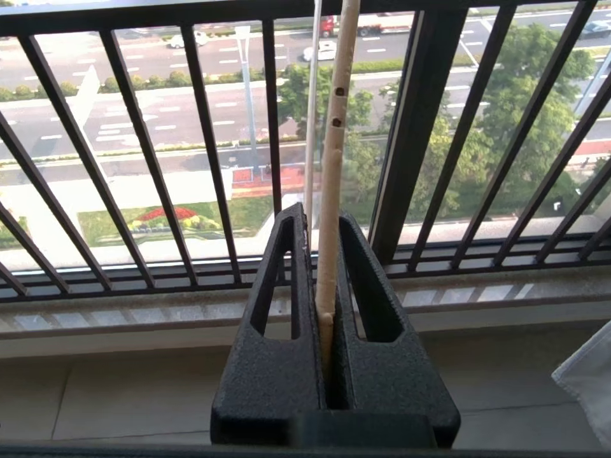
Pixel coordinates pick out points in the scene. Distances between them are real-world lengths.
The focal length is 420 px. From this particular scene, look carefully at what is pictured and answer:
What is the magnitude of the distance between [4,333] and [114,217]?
1.953 ft

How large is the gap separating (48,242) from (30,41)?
0.61 m

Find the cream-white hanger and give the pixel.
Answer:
[331, 165]

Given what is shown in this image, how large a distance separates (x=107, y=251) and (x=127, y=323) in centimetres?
23.3

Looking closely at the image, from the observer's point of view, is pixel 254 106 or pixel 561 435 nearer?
pixel 254 106

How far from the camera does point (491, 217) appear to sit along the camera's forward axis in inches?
46.83

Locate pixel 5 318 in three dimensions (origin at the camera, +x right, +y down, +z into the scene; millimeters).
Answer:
(-920, 274, 1210)

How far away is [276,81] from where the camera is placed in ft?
2.51

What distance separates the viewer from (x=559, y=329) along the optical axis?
1521mm

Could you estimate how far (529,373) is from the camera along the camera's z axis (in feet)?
4.69

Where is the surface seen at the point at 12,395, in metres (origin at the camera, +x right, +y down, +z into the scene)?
(-0.990, 0.563, 1.331)

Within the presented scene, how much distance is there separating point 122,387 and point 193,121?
100.7 centimetres

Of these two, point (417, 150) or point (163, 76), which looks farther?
point (417, 150)

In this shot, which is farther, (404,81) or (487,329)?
(487,329)

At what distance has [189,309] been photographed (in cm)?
124.8

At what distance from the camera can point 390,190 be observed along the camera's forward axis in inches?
41.01

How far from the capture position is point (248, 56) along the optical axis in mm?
731

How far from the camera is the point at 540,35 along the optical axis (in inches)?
30.05
